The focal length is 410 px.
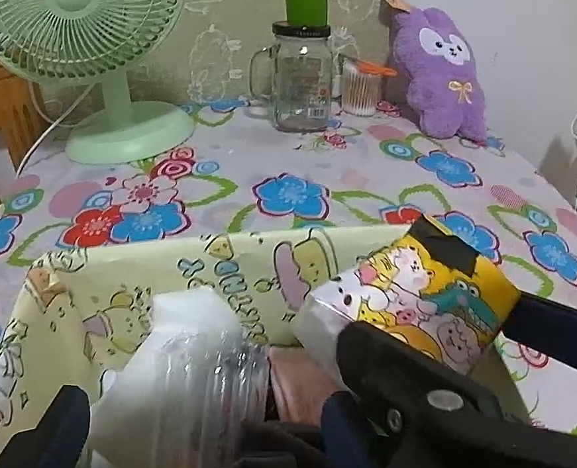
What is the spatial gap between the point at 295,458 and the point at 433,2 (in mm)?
702

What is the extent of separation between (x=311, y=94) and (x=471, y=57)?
0.291 m

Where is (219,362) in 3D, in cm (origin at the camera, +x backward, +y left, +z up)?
(-15.6, 2.7, -5.1)

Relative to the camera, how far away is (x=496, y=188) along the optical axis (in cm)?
45.5

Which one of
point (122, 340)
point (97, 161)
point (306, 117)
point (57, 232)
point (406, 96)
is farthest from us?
point (406, 96)

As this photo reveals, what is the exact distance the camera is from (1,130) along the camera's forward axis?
51.9cm

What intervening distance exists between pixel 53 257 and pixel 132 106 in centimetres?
42.9

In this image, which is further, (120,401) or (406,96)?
(406,96)

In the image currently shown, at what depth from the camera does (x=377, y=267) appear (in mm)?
132

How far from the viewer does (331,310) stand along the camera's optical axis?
0.118 m

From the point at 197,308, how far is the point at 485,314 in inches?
4.44

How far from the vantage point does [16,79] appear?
18.47 inches

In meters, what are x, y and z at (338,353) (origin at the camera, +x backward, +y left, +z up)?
(-0.107, -0.014, -0.032)

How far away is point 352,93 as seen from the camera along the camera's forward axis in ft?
1.913

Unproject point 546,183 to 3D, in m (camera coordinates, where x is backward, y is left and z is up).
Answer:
(-0.493, -0.369, 0.082)

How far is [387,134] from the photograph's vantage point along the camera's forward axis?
0.546 meters

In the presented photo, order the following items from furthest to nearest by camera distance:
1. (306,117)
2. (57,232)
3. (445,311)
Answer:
1. (306,117)
2. (57,232)
3. (445,311)

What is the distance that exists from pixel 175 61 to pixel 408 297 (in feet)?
1.840

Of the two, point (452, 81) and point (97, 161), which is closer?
point (97, 161)

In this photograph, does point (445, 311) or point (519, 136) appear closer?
point (445, 311)

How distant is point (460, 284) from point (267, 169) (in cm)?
33.1

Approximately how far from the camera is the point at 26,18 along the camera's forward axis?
11.29 inches

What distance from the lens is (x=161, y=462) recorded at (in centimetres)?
12.8
